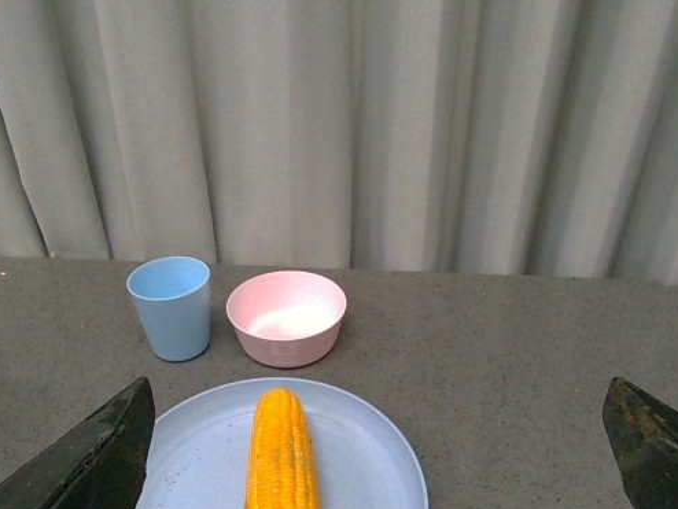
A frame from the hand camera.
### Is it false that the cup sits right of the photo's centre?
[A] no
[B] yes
B

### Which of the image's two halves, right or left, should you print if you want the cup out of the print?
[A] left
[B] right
B

